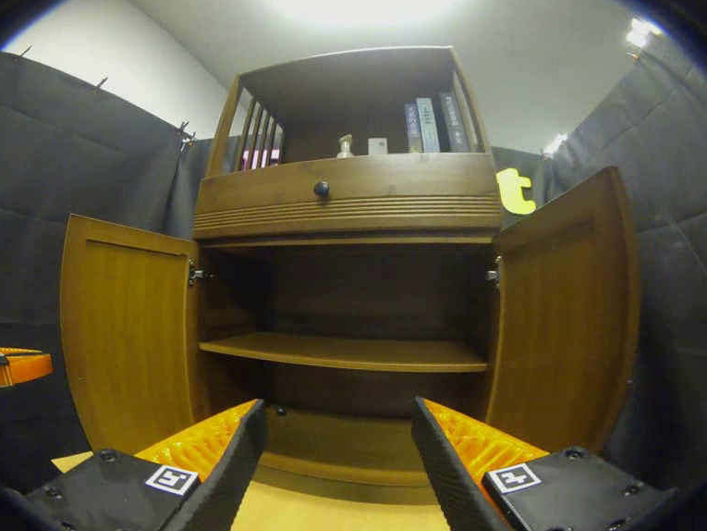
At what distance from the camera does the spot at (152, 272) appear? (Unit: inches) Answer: Approximately 16.4 inches.
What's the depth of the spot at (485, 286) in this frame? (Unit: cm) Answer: Approximately 47.1 centimetres.
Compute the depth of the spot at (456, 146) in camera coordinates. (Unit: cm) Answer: Approximately 56.6 centimetres.
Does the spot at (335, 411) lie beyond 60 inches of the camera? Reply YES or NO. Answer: NO.
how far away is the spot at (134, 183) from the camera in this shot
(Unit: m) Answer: Approximately 0.897 metres.
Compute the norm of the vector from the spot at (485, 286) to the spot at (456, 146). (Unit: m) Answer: Approximately 0.342 metres.
